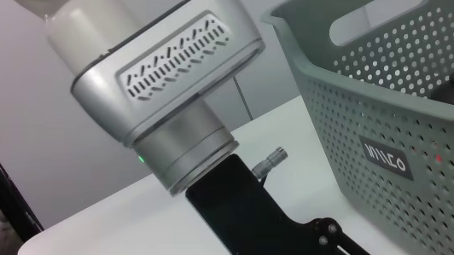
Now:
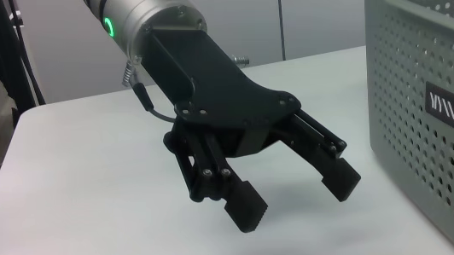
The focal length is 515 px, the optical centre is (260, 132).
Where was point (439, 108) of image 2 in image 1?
[376, 156]
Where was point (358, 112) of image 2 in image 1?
[325, 157]
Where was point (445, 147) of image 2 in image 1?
[393, 189]
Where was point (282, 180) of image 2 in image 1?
hidden
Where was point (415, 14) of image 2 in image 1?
[327, 81]
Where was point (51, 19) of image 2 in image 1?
[23, 148]
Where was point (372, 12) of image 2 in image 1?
[298, 78]
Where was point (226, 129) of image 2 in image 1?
moved
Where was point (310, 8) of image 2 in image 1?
[259, 64]
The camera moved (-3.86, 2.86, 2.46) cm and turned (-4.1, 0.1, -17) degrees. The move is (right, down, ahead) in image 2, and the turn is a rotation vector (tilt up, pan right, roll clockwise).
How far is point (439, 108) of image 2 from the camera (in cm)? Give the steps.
Match in image 1: (376, 156)
Lens distortion: small
With the camera's turn undone = (376, 156) rotated by (4.1, -0.1, 17) degrees = (368, 152)
Shift in x = 368 - 439 = -71 px
Pixels from centre = 368 - 260 = 108 px
Depth = (focal length * move right - pixels from centre * move ahead) / shift = (515 * (-3.86) - 108 * 2.46) / (-71) = (-1987.9 - 265.68) / (-71) = -2253.58 / (-71) = 31.7 cm
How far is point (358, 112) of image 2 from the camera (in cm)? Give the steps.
Match in image 1: (325, 157)
Lens distortion: small
With the camera's turn undone = (325, 157) rotated by (4.1, -0.1, 17) degrees = (319, 138)
Shift in x = 319 - 358 = -39 px
Pixels from centre = 319 - 260 = 59 px
Depth = (focal length * move right - pixels from centre * move ahead) / shift = (515 * (-3.86) - 59 * 2.46) / (-39) = (-1987.9 - 145.14) / (-39) = -2133.04 / (-39) = 54.7 cm
